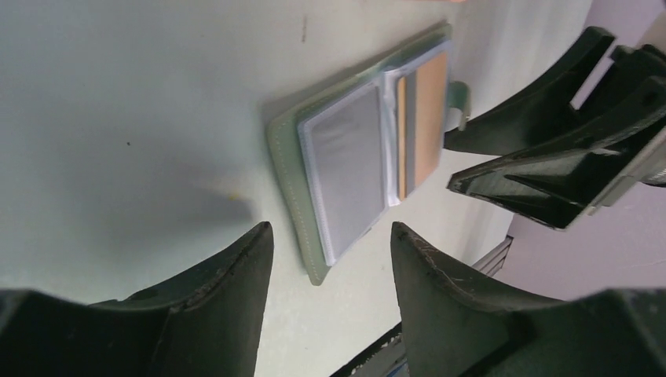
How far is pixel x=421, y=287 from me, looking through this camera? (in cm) 9.5 cm
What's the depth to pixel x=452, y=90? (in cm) 23.7 cm
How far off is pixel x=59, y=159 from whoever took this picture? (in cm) 9.1 cm
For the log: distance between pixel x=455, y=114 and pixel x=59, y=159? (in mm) 264 mm
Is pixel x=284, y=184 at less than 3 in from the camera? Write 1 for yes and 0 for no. 0
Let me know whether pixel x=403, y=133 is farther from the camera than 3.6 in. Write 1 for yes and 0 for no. 1
